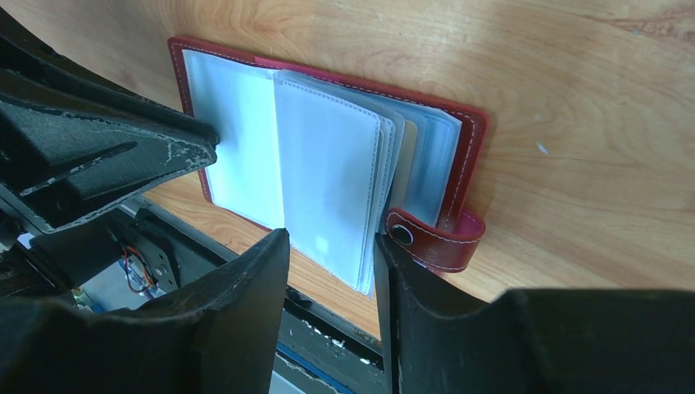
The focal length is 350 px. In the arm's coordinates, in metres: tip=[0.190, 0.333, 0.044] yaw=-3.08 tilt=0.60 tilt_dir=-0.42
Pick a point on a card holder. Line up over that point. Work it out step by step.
Card holder: at (438, 234)
Spot straight below the gripper: (344, 222)
Gap right in the picture ≈ 0.042 m
Gap up in the picture ≈ 0.015 m (as if seen from straight overhead; perspective puts the point's pixel below the landing spot)
Picture right, in the arm's axes = (cos(yaw), sin(yaw)) = (cos(-3.08), sin(-3.08)) = (-0.998, -0.062)
Picture up, in the arm's axes = (-sin(yaw), cos(yaw)) = (0.062, -0.998)
Move = gap right × picture right + gap up × picture up = 0.042 × (-0.998, -0.062) + 0.015 × (0.062, -0.998) = (-0.041, -0.018) m
Goal = tip + move = (0.190, 0.333) + (-0.041, -0.018) = (0.149, 0.315) m
Distance to move = √((-0.041)² + (-0.018)²) = 0.045 m
Lined up to begin with (within 0.02 m)? 0.045 ≥ 0.02, so no
